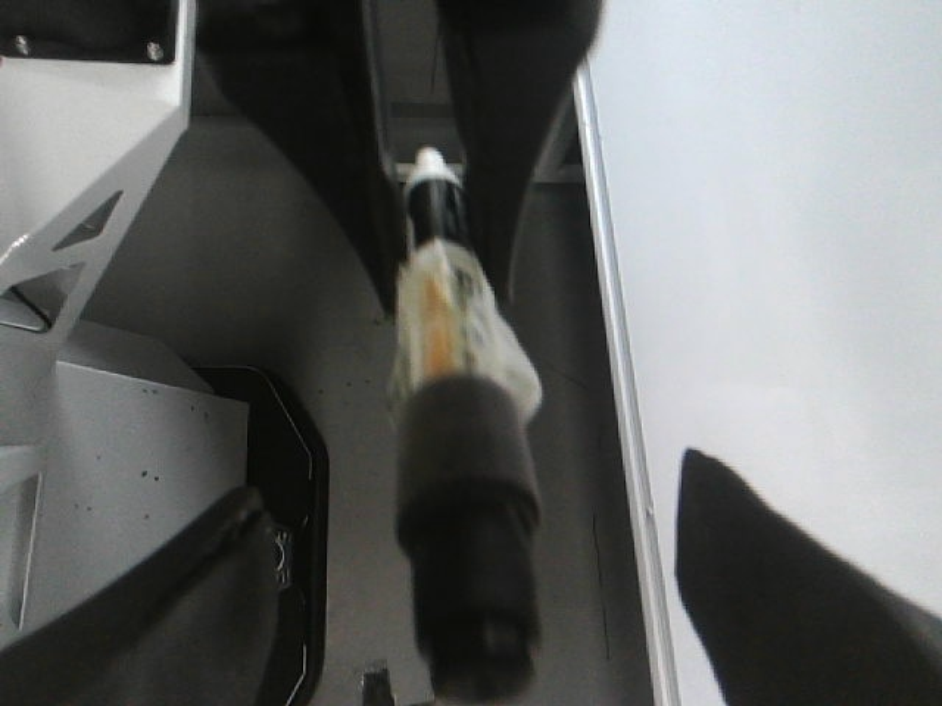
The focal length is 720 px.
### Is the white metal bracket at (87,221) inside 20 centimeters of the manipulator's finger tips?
no

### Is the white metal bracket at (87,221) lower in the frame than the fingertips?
no

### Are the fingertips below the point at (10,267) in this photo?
yes

